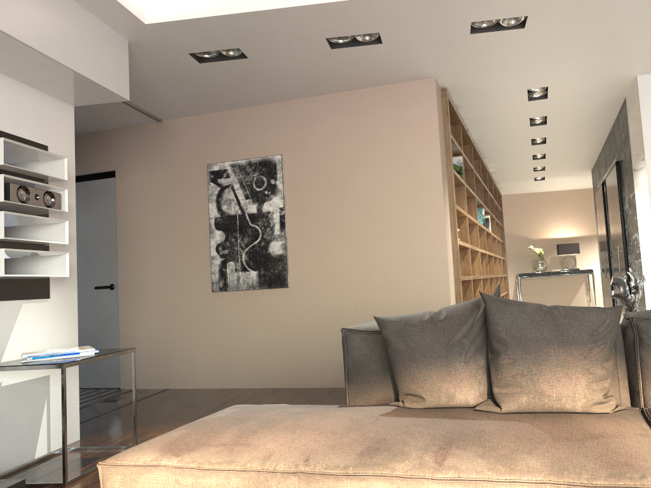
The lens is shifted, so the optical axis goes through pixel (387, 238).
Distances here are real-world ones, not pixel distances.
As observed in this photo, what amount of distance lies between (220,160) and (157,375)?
2.07 metres

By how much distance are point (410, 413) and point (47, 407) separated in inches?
98.3

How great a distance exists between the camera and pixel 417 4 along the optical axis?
3355mm

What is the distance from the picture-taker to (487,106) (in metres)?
5.46

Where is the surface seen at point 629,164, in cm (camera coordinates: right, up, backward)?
(239, 73, -551)

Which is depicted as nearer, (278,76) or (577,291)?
(278,76)

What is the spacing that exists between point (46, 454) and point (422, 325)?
253cm

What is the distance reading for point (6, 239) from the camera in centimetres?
271

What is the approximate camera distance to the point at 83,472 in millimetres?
2724

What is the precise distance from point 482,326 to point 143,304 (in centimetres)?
424

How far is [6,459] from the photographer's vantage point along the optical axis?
2879mm

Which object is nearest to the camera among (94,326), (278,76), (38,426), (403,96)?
(38,426)

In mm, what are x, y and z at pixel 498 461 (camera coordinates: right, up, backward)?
(271, -542, -1358)

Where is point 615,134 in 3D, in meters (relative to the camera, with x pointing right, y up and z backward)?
(2.58, 1.18, -6.33)

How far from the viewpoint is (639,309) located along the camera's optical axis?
18.6ft

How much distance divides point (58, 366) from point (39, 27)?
5.49 ft

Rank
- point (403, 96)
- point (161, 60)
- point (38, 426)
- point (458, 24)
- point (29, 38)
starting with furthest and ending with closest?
point (403, 96)
point (161, 60)
point (458, 24)
point (38, 426)
point (29, 38)

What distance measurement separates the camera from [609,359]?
1.80 metres

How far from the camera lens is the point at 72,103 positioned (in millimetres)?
3552

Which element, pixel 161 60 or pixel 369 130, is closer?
pixel 161 60

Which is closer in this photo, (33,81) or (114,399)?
(33,81)

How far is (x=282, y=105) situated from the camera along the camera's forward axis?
4.96m

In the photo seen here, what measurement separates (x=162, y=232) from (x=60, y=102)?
192cm
